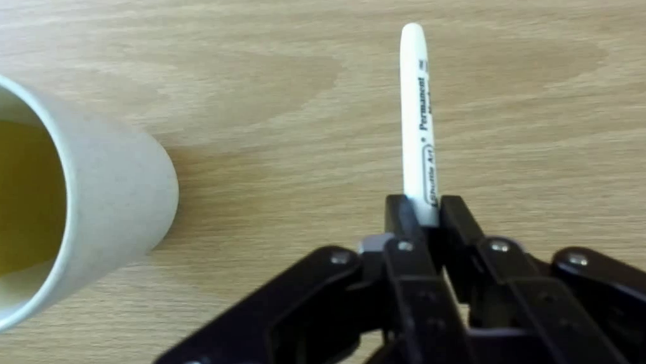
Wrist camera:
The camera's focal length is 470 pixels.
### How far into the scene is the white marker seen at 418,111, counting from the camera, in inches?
6.9

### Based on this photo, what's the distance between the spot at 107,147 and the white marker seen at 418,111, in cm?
12.5

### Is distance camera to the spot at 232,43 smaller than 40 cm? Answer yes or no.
yes

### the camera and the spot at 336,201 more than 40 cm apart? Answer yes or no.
no

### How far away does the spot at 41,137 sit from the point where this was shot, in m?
0.242

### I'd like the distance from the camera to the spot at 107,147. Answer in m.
0.194

